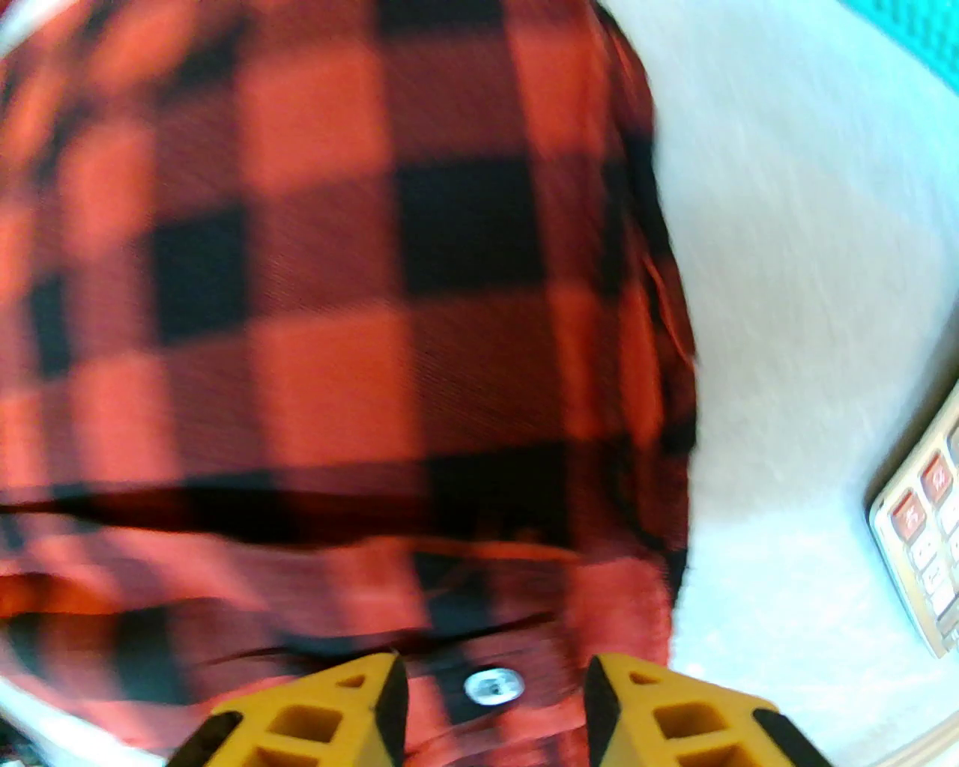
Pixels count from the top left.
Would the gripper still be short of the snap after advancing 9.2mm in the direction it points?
yes
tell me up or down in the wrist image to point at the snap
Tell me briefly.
Should be down.
